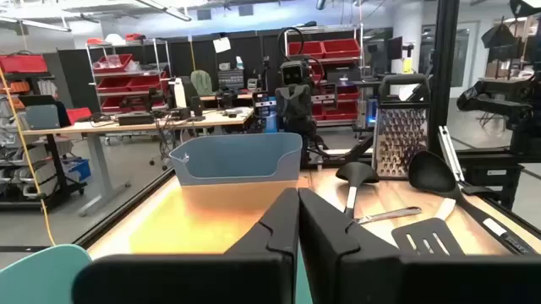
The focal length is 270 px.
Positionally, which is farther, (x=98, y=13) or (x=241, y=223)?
(x=98, y=13)

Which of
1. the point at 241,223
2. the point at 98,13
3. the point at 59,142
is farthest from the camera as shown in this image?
the point at 98,13

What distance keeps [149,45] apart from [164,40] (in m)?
0.259

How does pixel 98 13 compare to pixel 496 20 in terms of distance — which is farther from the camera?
pixel 98 13

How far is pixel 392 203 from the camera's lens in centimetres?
55.3

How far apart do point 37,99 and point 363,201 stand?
270.8cm

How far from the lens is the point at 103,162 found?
271.8 cm

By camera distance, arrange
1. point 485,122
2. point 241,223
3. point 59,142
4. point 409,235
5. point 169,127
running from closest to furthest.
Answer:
point 409,235
point 241,223
point 169,127
point 59,142
point 485,122

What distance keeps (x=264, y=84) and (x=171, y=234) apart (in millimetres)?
3590

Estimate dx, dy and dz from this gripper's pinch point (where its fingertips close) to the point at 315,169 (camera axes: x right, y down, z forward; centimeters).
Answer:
(11.0, 2.3, 66.2)

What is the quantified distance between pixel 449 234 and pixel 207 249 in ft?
1.272

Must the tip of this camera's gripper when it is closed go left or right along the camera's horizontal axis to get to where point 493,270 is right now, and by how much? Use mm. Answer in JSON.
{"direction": "right", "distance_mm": 18}

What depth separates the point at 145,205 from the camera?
2.008ft

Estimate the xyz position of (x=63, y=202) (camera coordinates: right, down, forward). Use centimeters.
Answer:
(-207.1, 47.3, 268.3)

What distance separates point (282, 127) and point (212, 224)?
13.54 inches

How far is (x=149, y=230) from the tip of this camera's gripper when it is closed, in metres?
0.383

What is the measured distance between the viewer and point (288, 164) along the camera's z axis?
1.765 ft

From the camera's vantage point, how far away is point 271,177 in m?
0.540

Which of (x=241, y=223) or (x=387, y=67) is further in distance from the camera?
(x=387, y=67)

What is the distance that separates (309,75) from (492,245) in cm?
46.9

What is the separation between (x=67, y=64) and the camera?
413.4 centimetres

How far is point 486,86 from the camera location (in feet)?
2.969

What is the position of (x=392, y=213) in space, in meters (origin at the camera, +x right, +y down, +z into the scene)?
(0.223, 0.110, 0.508)

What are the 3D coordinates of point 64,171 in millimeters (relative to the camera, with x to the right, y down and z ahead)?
(-2109, 176, 2744)

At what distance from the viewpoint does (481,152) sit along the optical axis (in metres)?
0.747

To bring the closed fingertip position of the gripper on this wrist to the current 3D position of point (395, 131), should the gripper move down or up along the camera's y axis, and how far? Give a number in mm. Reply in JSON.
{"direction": "up", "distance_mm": 75}

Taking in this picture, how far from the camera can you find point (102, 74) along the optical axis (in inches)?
152.10
